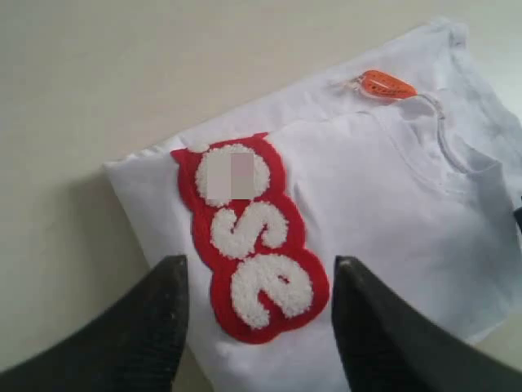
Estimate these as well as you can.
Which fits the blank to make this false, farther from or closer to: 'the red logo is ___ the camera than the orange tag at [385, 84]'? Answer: Farther from
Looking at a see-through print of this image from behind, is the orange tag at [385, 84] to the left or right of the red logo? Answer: Left
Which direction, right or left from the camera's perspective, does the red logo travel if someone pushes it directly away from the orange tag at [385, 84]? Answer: Left
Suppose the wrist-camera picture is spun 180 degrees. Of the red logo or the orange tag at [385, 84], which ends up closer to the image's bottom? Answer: The orange tag
